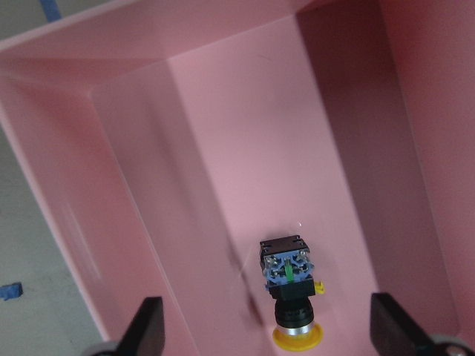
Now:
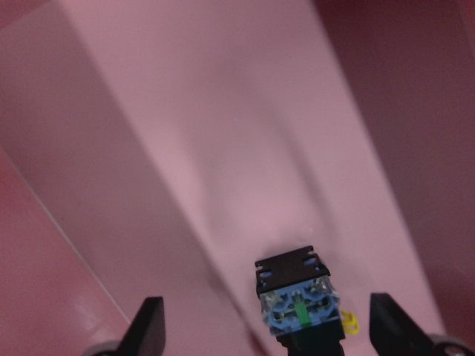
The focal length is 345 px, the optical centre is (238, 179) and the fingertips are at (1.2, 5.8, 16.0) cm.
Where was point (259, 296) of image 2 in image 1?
[262, 258]
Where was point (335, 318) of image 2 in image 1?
[310, 279]
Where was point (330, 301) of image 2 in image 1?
[308, 267]
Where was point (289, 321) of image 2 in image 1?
[280, 277]
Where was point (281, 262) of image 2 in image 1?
[279, 241]
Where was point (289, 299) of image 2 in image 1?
[282, 262]
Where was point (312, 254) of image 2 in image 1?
[299, 239]
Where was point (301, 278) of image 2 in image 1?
[291, 249]
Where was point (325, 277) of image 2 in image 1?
[306, 251]
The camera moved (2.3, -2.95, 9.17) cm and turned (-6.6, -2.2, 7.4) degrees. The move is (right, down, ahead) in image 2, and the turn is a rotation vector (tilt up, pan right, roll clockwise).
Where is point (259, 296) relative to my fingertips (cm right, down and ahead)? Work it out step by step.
In image 1: (262, 258)
Lens distortion: small
Corrected for the turn = (262, 258) rotated by (6.6, 2.2, -7.4) degrees = (282, 213)
Shift in y = 213 - 296 = -83 px
Pixels from centre = 213 - 179 = 34 px
Depth = (focal length × move down - pixels from centre × move ahead) / shift = (345 × (-2.95) - 34 × 9.17) / (-83) = (-1017.75 - 311.78) / (-83) = -1329.53 / (-83) = 16.0 cm
Right of the camera = (x - centre x) × depth / focal length = (259 - 238) × 16.0 / 345 = 1.0 cm
Down from the camera = (y - centre y) × depth / focal length = (296 - 179) × 16.0 / 345 = 5.4 cm
Offset = (right, down, depth) - fingertips = (1.0, 5.4, 16.0) - (1.2, 5.8, 16.0) = (-0.2, -0.4, 0.0) cm
If I closed now, would that point be between the fingertips? yes
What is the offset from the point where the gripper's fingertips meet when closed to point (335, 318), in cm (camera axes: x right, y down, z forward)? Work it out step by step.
In image 1: (310, 279)
Lens distortion: small
Corrected for the turn = (310, 279) rotated by (6.6, 2.2, -7.4) degrees = (332, 227)
Shift in y = 227 - 318 = -91 px
Pixels from centre = 227 - 179 = 48 px
Depth = (focal length × move down - pixels from centre × move ahead) / shift = (345 × (-2.95) - 48 × 9.17) / (-91) = (-1017.75 - 440.16) / (-91) = -1457.91 / (-91) = 16.0 cm
Right of the camera = (x - centre x) × depth / focal length = (335 - 238) × 16.0 / 345 = 4.5 cm
Down from the camera = (y - centre y) × depth / focal length = (318 - 179) × 16.0 / 345 = 6.4 cm
Offset = (right, down, depth) - fingertips = (4.5, 6.4, 16.0) - (1.2, 5.8, 16.0) = (3.3, 0.6, 0.0) cm
If I closed now, would that point be between the fingertips? maybe
